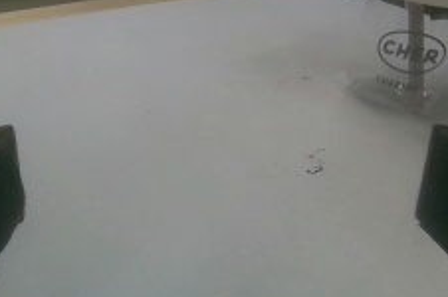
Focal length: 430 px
Q: In the robot's view, is the oval printed logo at (411, 58) narrower than 2 in? Reply YES or NO.
A: YES
Q: Centring the oval printed logo at (411, 58) horizontally in the frame: does it need to travel right or left?
A: left
